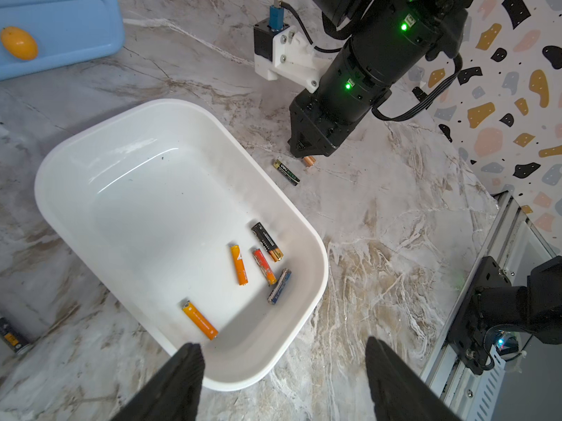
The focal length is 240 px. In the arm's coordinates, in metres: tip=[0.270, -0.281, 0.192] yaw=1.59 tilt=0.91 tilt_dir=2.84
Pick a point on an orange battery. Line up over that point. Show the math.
Orange battery: pixel (189, 309)
Where the gripper would land: (221, 332)
Offset right in the image ≈ -0.035 m
Offset up in the image ≈ 0.021 m
Image right, in the arm's axes = (cos(yaw), sin(yaw)) = (cos(1.59), sin(1.59)) = (-0.019, 1.000)
Image up, in the arm's axes = (-sin(yaw), cos(yaw)) = (-1.000, -0.019)
Move = offset right · image right + offset up · image up = -0.035 · (-0.019, 1.000) + 0.021 · (-1.000, -0.019) = (-0.020, -0.035) m
Target = tip + move = (0.270, -0.281) + (-0.020, -0.035) = (0.250, -0.316) m
Distance to move = √((-0.020)² + (-0.035)²) = 0.040 m
Already lined up (within 0.02 m)? 0.040 ≥ 0.02, so no
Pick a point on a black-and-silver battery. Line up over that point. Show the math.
Black-and-silver battery: pixel (16, 341)
Where the gripper would land: (221, 332)
Offset right in the image ≈ -0.161 m
Offset up in the image ≈ -0.003 m
Image right, in the arm's axes = (cos(yaw), sin(yaw)) = (cos(1.59), sin(1.59)) = (-0.019, 1.000)
Image up, in the arm's axes = (-sin(yaw), cos(yaw)) = (-1.000, -0.019)
Move = offset right · image right + offset up · image up = -0.161 · (-0.019, 1.000) + (-0.003) · (-1.000, -0.019) = (0.006, -0.161) m
Target = tip + move = (0.270, -0.281) + (0.006, -0.161) = (0.276, -0.442) m
Distance to move = √(0.006² + (-0.161)²) = 0.161 m
Already lined up (within 0.02 m)? 0.161 ≥ 0.02, so no
